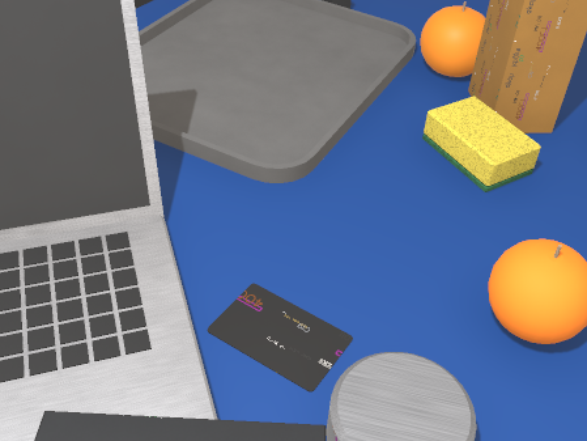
The distance from the camera to the sponge @ (480,143) is 61 centimeters.
The can @ (400,428) sits 41 centimeters from the camera.
The Euclidean distance from the can @ (400,428) to the card @ (281,336) measures 12 centimeters.
Looking through the camera, pixel (5,143) is about 51 centimeters away.
The card @ (281,336) lies at roughly 49 centimeters from the camera.
